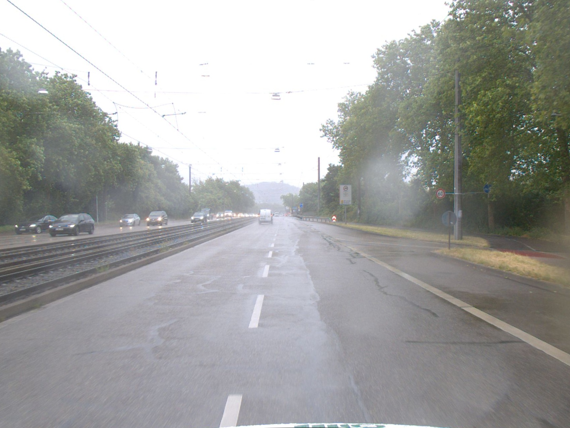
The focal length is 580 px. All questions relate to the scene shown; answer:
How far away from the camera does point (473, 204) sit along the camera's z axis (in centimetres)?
4717

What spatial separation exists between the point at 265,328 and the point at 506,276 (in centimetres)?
816

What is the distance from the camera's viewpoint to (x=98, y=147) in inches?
2759

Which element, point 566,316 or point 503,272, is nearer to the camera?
point 566,316

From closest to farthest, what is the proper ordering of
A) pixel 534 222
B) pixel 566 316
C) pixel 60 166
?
pixel 566 316, pixel 534 222, pixel 60 166

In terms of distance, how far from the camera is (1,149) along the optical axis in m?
46.7

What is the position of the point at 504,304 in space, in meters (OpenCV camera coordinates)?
(3.72, 1.46, 9.62)

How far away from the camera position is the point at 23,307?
8651 millimetres

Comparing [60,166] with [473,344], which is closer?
[473,344]

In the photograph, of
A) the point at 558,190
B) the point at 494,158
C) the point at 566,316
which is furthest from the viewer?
the point at 494,158

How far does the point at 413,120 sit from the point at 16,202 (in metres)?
38.2

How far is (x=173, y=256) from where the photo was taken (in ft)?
61.9

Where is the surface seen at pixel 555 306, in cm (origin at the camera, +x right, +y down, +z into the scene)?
(446, 145, 931)

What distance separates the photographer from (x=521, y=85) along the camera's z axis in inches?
1184

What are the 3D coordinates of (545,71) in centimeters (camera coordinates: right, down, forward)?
(763, -396, 1652)

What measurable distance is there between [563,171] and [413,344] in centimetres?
2824

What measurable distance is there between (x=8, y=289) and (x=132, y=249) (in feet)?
39.4

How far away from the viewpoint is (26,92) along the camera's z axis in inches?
2253

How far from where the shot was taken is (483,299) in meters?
10.1

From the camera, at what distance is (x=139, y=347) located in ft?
21.2

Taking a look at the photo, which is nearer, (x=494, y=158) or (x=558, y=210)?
(x=494, y=158)

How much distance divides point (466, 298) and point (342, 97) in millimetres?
71003

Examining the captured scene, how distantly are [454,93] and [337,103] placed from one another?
134 feet
